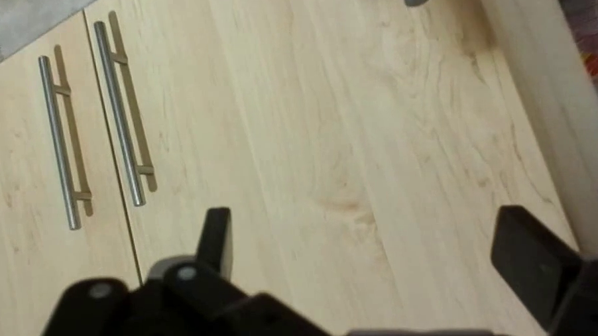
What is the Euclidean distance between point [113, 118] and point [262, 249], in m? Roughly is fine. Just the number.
0.22
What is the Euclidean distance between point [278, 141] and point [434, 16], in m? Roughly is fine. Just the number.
0.16
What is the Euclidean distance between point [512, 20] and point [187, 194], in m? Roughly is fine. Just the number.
0.31
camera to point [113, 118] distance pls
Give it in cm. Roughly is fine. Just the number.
51
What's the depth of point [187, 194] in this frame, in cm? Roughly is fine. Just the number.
47
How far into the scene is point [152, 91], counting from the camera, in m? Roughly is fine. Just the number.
0.49
